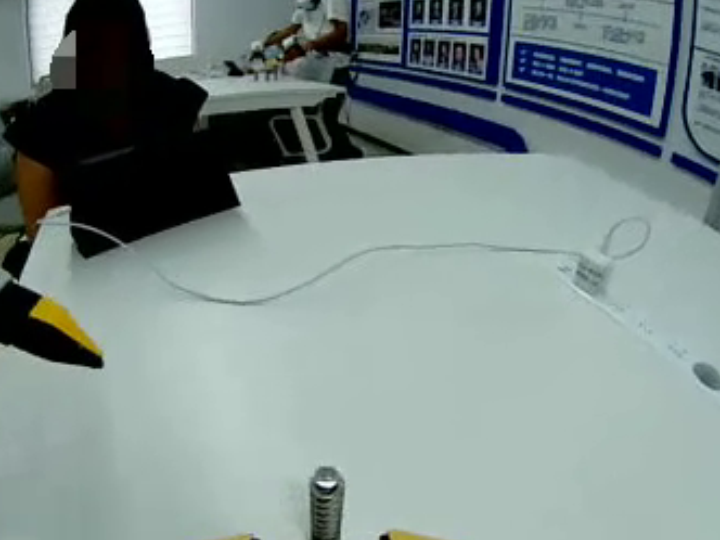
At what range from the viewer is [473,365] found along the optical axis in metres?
0.34

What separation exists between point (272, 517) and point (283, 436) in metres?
0.06

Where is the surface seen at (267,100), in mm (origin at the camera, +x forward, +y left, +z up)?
(2005, 414, 800)

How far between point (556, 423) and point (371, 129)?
14.343 ft

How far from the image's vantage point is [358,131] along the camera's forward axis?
4673mm

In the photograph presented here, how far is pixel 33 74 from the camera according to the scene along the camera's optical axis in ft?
10.50

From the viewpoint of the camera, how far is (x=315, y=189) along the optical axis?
0.68m

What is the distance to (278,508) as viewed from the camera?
220 millimetres

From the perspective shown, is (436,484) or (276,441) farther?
(276,441)

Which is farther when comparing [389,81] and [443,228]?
[389,81]

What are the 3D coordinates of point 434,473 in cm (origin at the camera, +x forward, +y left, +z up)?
(24.8, -4.6, -11.9)

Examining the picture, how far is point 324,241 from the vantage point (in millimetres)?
519

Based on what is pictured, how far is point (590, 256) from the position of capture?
44.3 centimetres

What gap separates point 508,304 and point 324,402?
0.714 ft

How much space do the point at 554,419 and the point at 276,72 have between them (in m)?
2.94

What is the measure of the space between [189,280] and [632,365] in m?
0.42

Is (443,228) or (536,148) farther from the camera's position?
(536,148)

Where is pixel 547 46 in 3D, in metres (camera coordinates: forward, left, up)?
(2.285, -1.105, 1.324)

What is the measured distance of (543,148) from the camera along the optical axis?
8.355 ft

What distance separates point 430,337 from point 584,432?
14.7 centimetres

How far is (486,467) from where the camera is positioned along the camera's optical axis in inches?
9.97

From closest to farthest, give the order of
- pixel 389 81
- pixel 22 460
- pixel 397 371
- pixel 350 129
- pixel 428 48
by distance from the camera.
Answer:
pixel 22 460 < pixel 397 371 < pixel 428 48 < pixel 389 81 < pixel 350 129

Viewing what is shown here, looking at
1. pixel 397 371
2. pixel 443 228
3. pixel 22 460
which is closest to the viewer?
pixel 22 460
